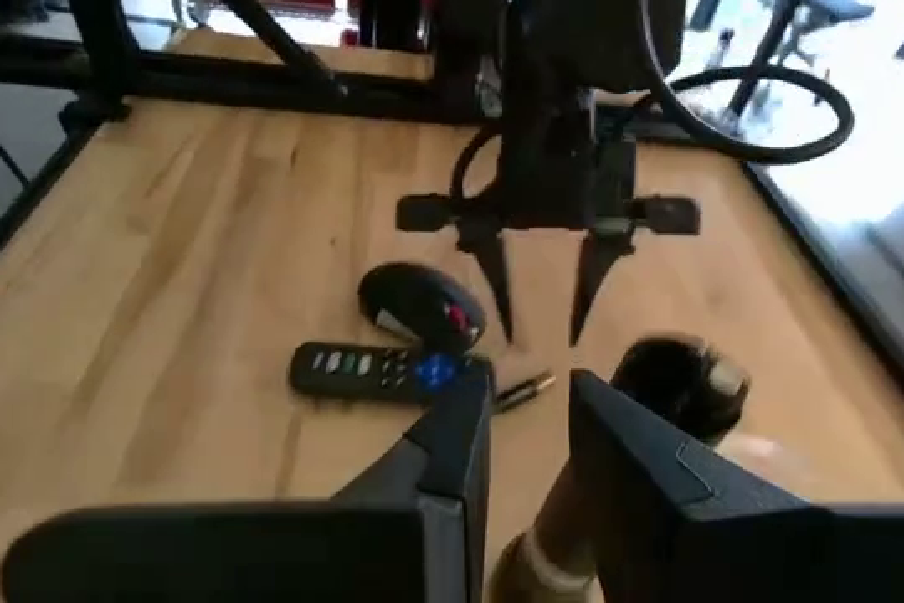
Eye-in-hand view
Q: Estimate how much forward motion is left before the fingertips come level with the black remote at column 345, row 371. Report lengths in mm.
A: 231 mm
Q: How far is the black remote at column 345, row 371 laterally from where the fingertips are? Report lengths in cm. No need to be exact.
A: 11 cm to the left
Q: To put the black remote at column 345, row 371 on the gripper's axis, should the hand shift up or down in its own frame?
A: down
